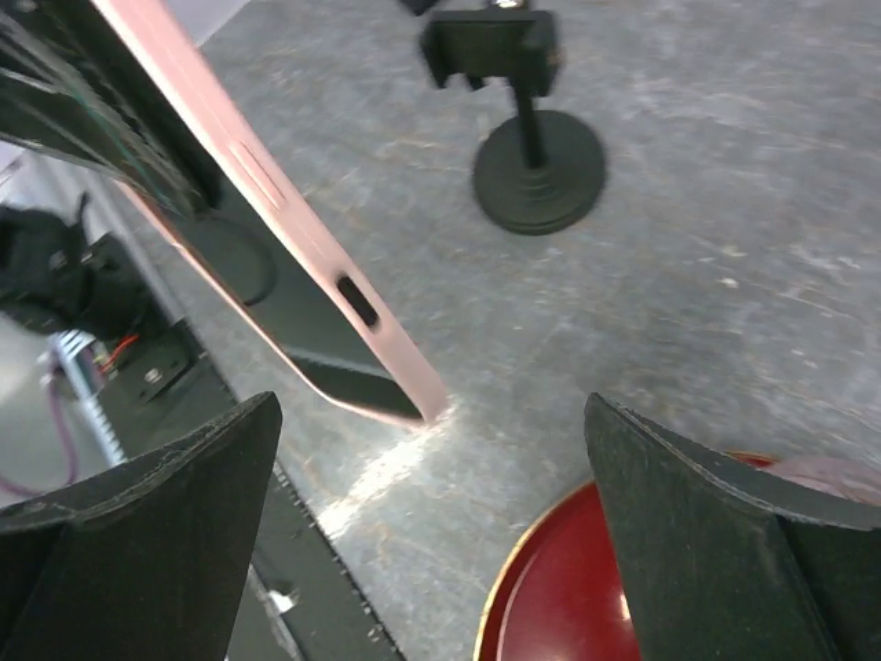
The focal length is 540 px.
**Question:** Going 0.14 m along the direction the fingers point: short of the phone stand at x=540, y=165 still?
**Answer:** Yes

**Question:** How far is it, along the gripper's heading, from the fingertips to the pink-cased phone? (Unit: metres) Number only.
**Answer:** 0.036

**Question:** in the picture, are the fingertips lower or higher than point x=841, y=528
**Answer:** Higher

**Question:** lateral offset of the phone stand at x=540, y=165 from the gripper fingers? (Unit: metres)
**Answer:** 0.086 to the right

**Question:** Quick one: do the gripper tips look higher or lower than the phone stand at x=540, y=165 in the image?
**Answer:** Lower

